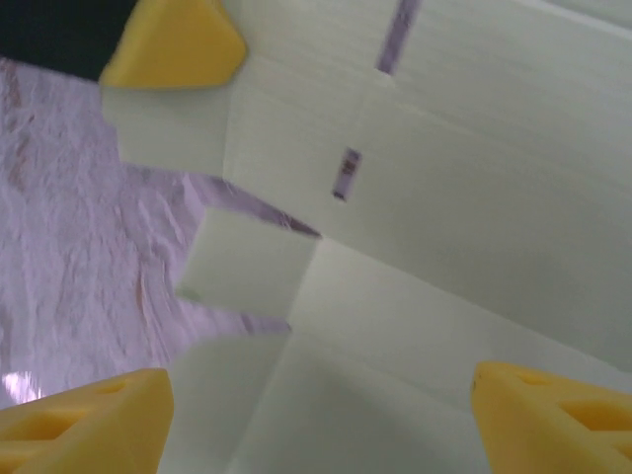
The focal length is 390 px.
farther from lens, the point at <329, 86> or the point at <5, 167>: point at <5, 167>
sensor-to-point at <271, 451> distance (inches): 5.8
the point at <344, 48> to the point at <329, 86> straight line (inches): 0.5
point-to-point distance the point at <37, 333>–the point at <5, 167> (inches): 3.6
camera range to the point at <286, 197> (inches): 5.8
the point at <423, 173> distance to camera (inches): 4.9
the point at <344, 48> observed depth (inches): 4.4
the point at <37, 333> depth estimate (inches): 6.5
